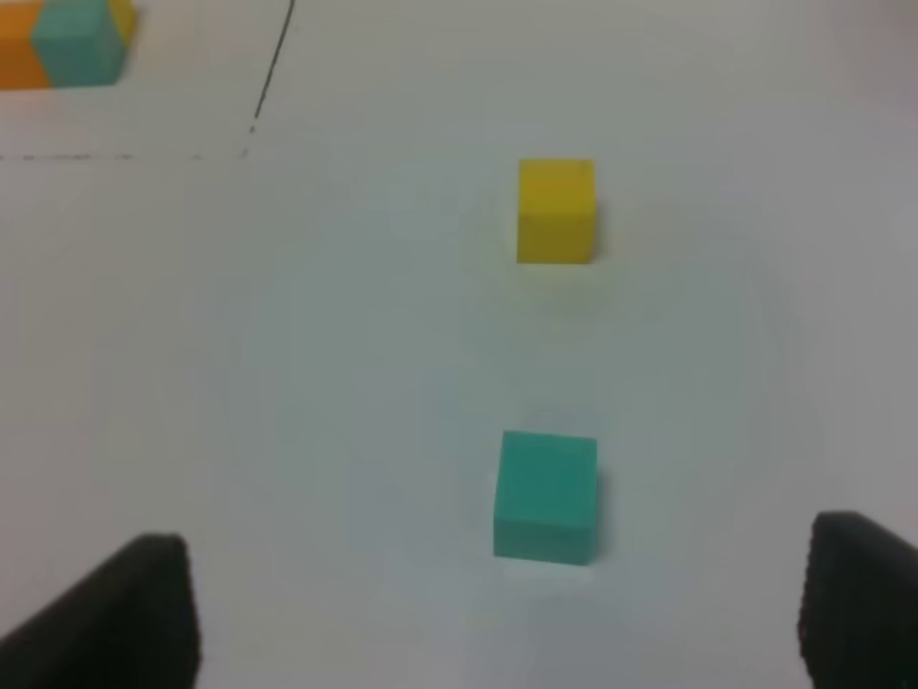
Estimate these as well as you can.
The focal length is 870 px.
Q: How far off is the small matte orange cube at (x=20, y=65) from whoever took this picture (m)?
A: Somewhere near 0.521 m.
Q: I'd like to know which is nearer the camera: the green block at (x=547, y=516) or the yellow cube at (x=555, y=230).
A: The green block, I think.
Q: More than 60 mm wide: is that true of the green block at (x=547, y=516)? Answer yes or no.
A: No
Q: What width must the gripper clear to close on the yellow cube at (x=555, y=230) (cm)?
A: roughly 3.7 cm
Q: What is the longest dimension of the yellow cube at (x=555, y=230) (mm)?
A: Maybe 53 mm.
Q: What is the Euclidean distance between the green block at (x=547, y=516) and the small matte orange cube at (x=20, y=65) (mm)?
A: Roughly 417 mm in a straight line.
